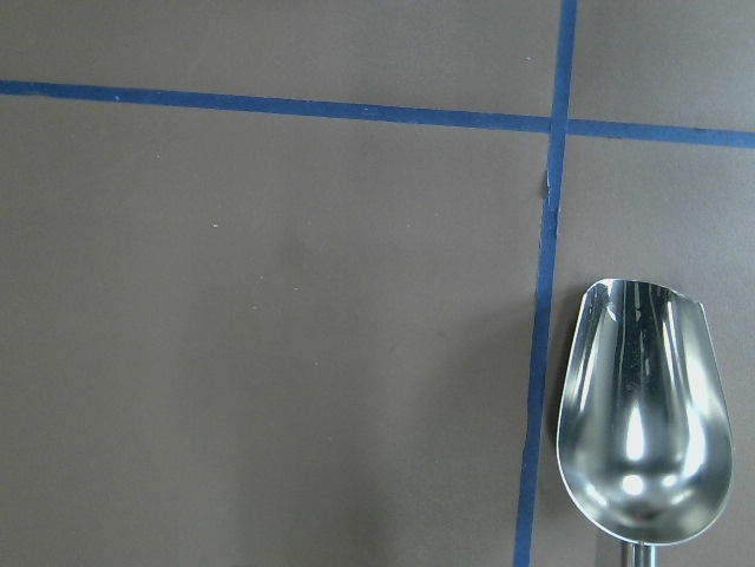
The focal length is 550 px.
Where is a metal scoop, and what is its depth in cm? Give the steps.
Position in the image: (644, 408)
Edge pixels: (557, 422), (729, 422)
Apparent size = 729 − 557 = 172 px
Physical size ≈ 9.8 cm
Distance = focal length × physical size ÷ apparent size = 550 × 9.8 ÷ 172 = 31.3 cm
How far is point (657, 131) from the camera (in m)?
0.344
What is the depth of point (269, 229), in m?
0.354
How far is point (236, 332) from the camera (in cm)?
35.4
